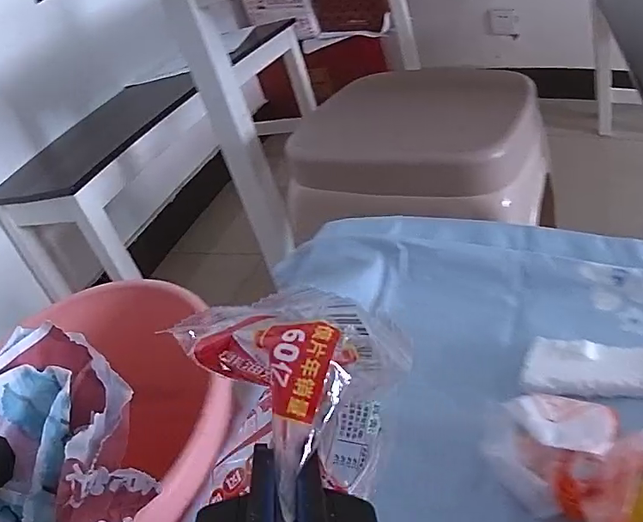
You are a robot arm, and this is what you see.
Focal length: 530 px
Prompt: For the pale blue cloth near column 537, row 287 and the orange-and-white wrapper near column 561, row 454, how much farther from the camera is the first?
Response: Around 11.1 cm.

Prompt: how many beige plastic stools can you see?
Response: there is one beige plastic stool.

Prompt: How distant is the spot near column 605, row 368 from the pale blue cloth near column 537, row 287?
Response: Around 7.6 cm.

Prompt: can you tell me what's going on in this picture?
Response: a gripper is holding a crumpled clear and red plastic wrapper between a pink bin and a surface covered in light blue cloth, with a beige stool and a black-topped white bench behind.

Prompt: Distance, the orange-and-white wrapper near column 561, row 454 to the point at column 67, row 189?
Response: Around 81.8 cm.

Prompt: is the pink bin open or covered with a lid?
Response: open, with no lid on

